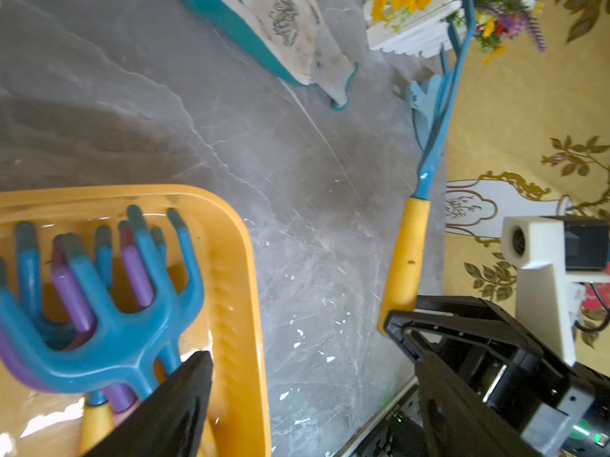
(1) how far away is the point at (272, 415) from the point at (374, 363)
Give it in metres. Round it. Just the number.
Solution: 0.20
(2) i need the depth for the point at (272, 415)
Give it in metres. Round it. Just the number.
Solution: 0.29
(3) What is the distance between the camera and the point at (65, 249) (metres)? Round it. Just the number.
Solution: 0.15
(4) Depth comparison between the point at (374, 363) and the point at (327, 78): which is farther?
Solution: point at (374, 363)
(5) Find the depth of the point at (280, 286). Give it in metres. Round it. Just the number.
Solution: 0.29
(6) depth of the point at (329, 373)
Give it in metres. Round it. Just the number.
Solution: 0.36
